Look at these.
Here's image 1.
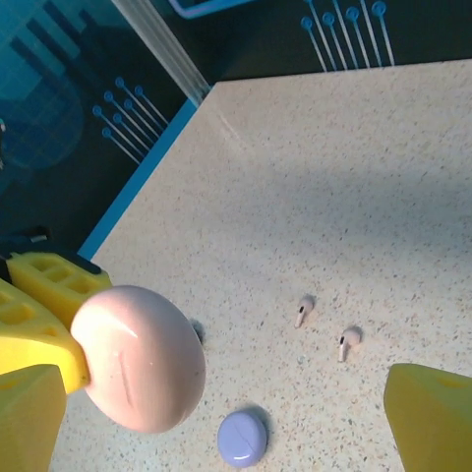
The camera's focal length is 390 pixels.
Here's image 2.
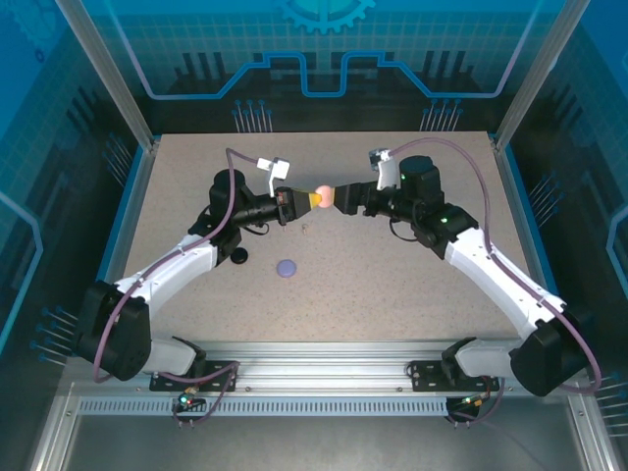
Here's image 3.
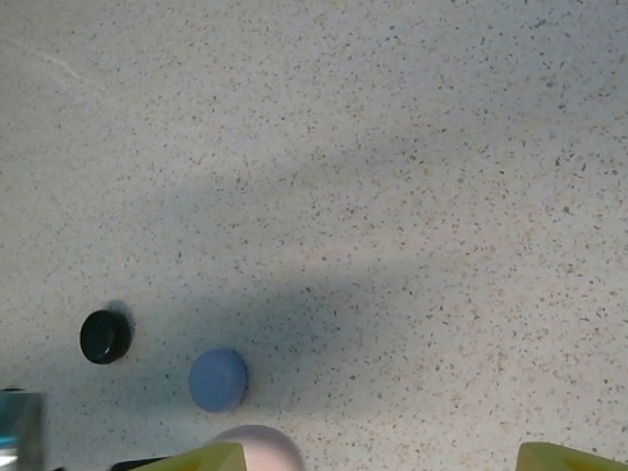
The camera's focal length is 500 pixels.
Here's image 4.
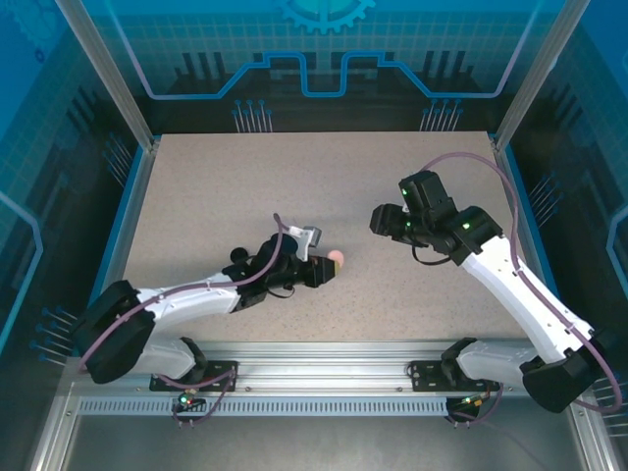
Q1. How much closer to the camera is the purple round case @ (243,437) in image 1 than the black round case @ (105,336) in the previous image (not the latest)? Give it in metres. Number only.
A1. 0.084

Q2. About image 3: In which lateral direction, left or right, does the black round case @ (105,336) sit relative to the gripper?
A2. left

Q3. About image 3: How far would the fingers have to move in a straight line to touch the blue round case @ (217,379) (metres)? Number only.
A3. 0.313

